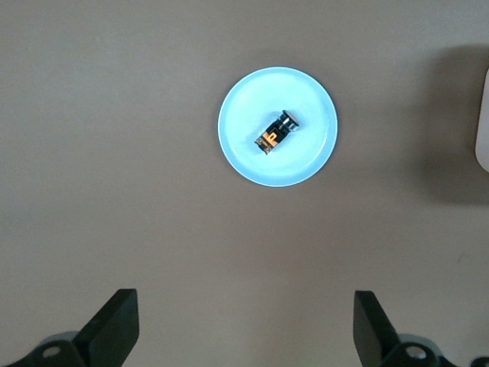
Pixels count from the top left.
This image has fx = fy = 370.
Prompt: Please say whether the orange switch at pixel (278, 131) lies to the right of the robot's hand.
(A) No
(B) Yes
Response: (B) Yes

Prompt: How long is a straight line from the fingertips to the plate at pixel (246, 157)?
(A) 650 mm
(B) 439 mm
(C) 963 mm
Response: (B) 439 mm

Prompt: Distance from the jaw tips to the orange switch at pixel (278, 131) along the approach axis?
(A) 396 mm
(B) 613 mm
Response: (A) 396 mm

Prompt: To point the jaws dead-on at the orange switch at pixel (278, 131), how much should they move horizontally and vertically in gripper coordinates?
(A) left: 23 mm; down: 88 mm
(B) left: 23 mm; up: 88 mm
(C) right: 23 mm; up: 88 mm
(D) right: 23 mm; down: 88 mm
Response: (C) right: 23 mm; up: 88 mm

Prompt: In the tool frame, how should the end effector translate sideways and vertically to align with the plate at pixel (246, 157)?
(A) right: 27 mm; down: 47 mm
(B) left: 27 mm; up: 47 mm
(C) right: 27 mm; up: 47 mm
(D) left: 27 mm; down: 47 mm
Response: (B) left: 27 mm; up: 47 mm

